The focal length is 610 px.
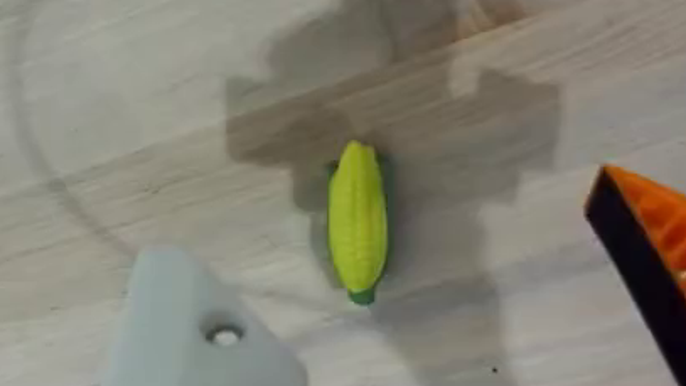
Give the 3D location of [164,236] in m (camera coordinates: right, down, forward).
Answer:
(-0.107, 0.026, 0.362)

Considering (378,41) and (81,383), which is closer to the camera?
(378,41)

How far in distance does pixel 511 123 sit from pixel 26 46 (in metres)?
0.280

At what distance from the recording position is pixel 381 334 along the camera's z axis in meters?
0.380

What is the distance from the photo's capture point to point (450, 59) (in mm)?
349

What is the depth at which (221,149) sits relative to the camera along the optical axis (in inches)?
13.91

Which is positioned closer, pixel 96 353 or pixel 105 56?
pixel 105 56

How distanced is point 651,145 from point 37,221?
0.361m

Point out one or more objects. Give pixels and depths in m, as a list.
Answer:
- corn-like vegetable (356, 214): 0.338 m

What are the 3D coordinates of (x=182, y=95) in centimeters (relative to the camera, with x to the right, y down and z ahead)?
(-9.2, -5.6, 34.7)

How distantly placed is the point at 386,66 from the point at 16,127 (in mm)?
217

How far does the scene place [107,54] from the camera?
0.341 metres

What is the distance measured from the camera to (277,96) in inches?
13.74

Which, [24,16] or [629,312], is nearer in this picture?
[24,16]

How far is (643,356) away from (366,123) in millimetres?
224

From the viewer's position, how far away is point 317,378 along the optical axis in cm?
38.4

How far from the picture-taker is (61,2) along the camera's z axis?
0.335 meters

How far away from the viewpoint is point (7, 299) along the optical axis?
1.196 feet
